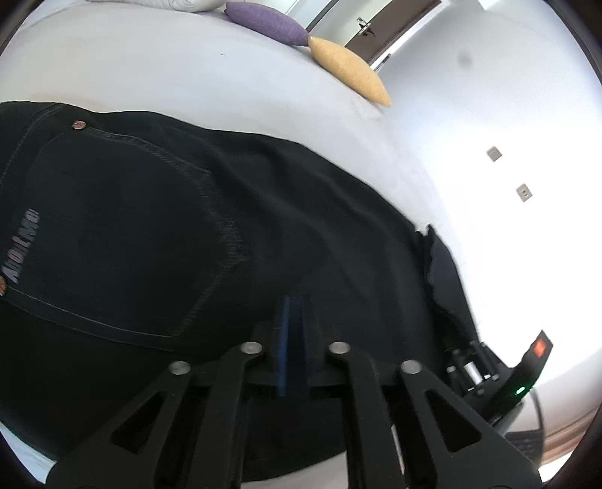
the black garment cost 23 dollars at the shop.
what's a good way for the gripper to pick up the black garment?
pinch a loose fold or edge of the fabric and lift it slowly.
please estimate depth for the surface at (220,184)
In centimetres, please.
14.8 centimetres.
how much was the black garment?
23 dollars
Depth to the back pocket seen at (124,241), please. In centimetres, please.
9.7 centimetres.
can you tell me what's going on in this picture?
a dark gripper is held over a black piece of clothing with a stitched pocket, spread out on a white surface with a couple of colorful cushions at the far side.
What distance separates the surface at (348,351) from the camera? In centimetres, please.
7.2 centimetres.
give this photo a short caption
gripper over black clothing on white bedding
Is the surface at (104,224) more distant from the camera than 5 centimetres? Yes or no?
Yes.
